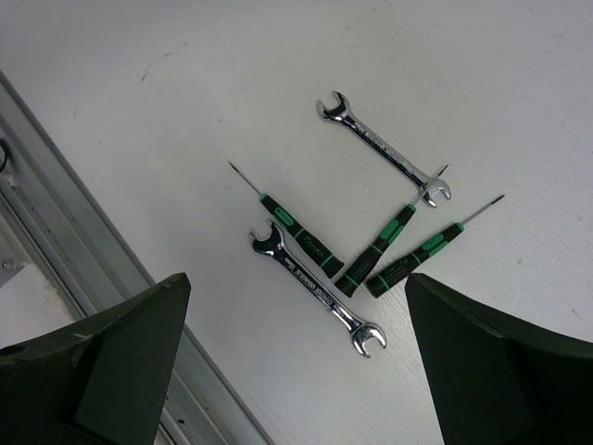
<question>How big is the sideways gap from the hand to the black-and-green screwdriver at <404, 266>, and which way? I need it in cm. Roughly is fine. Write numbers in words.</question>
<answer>Nine centimetres right.</answer>
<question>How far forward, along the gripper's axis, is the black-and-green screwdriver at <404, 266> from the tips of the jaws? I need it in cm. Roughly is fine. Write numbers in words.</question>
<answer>Ten centimetres.</answer>
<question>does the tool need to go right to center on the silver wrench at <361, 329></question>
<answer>Yes.</answer>
